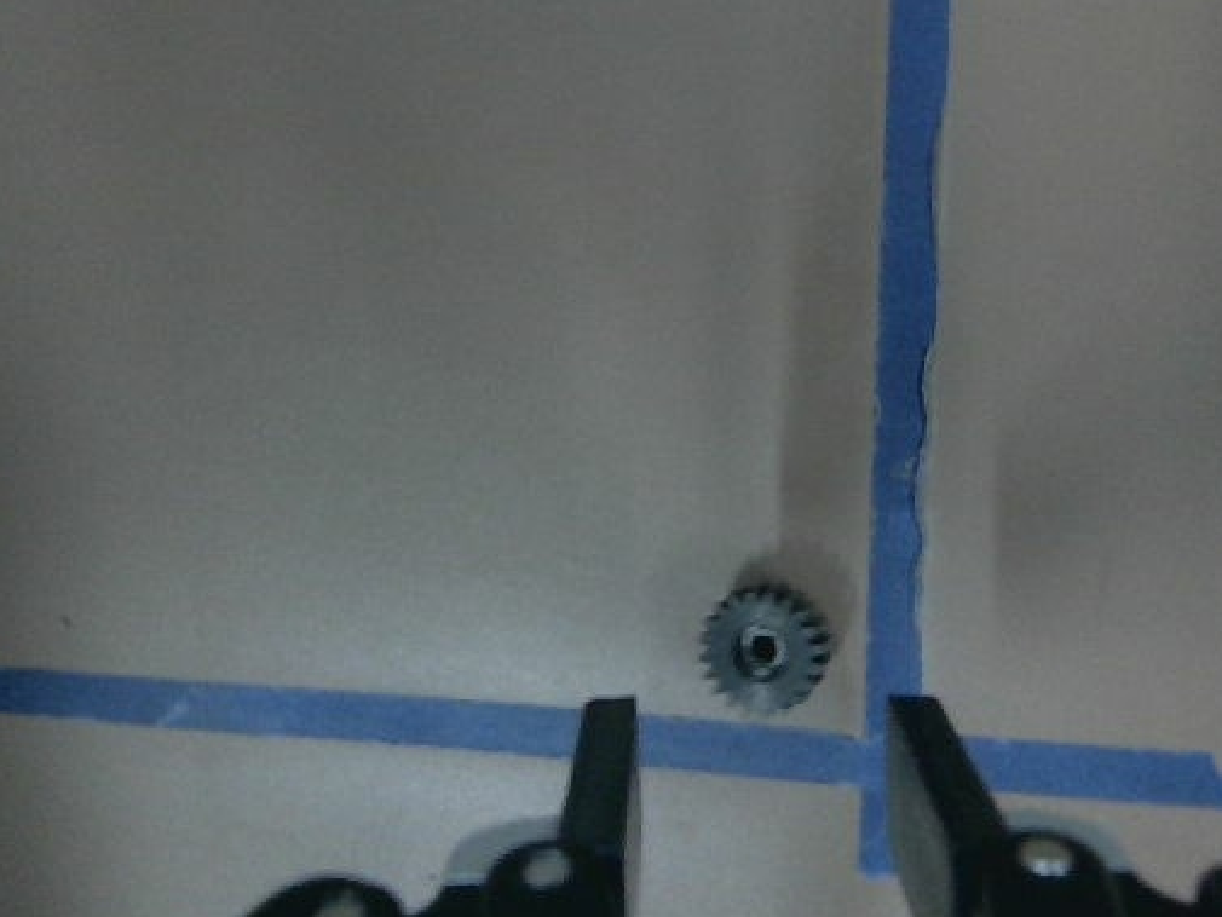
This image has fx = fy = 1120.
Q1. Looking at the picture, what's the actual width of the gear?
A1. approx. 0.9 in

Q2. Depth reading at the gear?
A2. approx. 7.9 in

